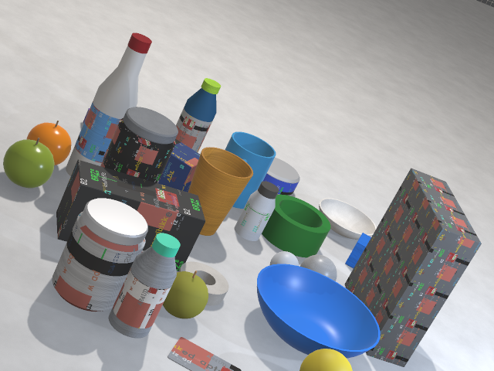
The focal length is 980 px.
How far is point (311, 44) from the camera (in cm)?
270.2
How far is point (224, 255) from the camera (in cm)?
143.4
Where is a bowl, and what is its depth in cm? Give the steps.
Location: (315, 311)
Endpoints: (257, 286), (375, 345)
Apparent span = √((375 − 257)² + (345 − 286)²) = 132 px
Physical span ≈ 17.5 cm
Depth = focal length × physical span / apparent span = 980 × 17.5 / 132 = 129.9 cm
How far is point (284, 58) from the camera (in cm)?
246.7
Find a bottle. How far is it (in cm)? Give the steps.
Location: (145, 287)
Endpoints: (124, 334), (170, 236)
Apparent span = √((170 − 124)² + (334 − 236)²) = 108 px
Physical span ≈ 13.0 cm
Depth = focal length × physical span / apparent span = 980 × 13.0 / 108 = 118.0 cm
